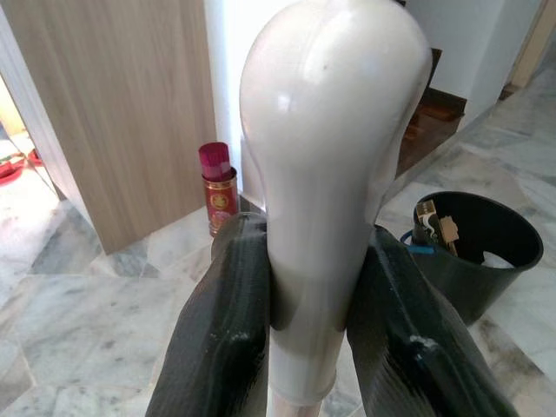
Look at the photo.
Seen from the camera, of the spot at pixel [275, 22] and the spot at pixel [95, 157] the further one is the spot at pixel [95, 157].
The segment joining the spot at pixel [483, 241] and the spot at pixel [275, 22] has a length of 41 inches.
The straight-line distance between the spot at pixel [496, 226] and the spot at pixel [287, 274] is 39 inches.
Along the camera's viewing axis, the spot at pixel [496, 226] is 36 inches out.
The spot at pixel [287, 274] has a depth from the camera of 3 inches.
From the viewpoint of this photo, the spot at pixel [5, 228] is 48 inches away.
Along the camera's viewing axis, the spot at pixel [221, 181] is 42 inches out.
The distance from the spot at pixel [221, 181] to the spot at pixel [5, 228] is 32 inches.
